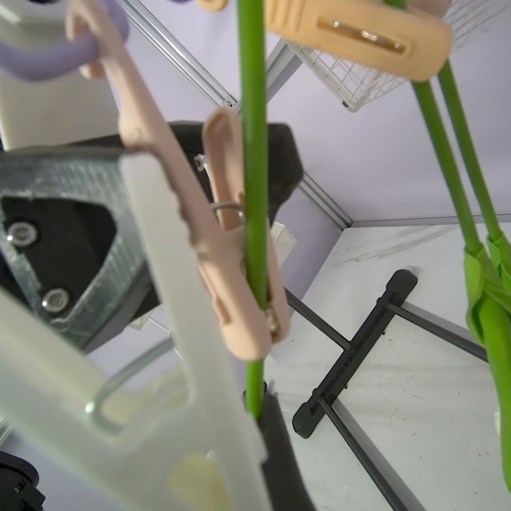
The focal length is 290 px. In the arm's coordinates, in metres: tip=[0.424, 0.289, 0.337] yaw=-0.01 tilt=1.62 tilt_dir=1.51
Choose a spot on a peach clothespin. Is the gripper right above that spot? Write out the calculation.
Peach clothespin: pixel (357, 35)
Going straight down, the gripper lands: below the picture
Error right in the picture ~ 0.095 m
Error up in the picture ~ 0.027 m
Picture right, in the arm's axes = (cos(yaw), sin(yaw)) = (cos(-0.01), sin(-0.01)) = (1.000, -0.010)
Picture up, in the arm's axes = (-sin(yaw), cos(yaw)) = (0.010, 1.000)
Move = error right * picture right + error up * picture up = 0.095 * (1.000, -0.010) + 0.027 * (0.010, 1.000) = (0.095, 0.026) m
New position = tip + move = (0.424, 0.289) + (0.095, 0.026) = (0.519, 0.315) m
Distance to move = sqrt(0.095**2 + 0.026**2) = 0.098 m
Lined up (within 0.02 m)? 0.098 >= 0.02, so no
